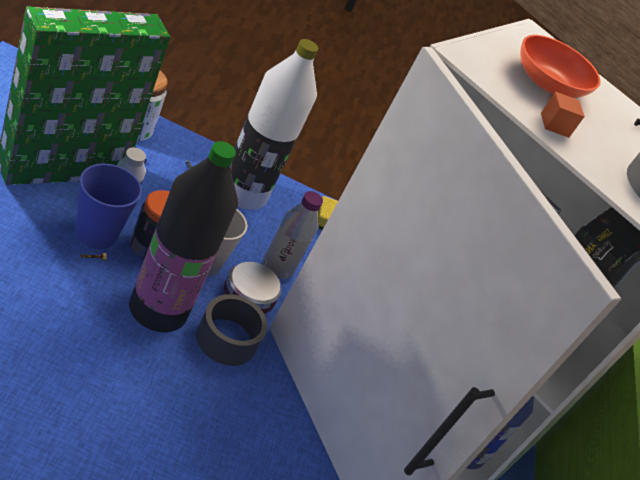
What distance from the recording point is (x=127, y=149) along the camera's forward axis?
4.650ft

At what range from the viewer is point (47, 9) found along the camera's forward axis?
1.22 metres

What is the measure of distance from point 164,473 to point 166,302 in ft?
0.77

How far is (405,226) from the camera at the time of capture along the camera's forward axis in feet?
3.50

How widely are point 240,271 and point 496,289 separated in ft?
1.72

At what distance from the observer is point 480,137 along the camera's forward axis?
3.124ft

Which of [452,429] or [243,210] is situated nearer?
[452,429]

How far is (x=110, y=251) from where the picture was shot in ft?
4.41

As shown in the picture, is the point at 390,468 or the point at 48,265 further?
the point at 48,265

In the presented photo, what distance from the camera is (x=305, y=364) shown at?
1.27 metres

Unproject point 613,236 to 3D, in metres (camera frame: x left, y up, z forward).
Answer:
(-0.328, 0.004, 1.006)

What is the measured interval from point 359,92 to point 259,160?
200.0cm

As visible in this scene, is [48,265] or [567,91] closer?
[567,91]

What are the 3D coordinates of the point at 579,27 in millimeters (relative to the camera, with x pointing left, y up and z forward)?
(-1260, 1032, 4375)

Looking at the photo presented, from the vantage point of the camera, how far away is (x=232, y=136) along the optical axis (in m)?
2.91

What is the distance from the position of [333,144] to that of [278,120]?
1.70 metres

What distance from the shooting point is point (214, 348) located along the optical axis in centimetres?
126.3
